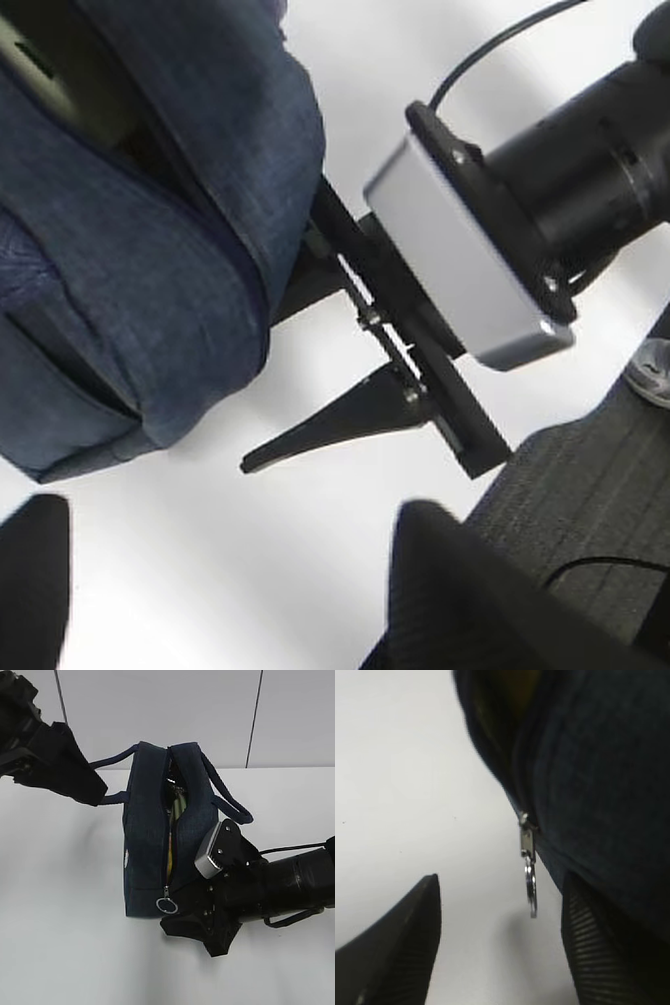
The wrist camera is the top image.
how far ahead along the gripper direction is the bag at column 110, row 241 75 mm
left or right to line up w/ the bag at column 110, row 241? Left
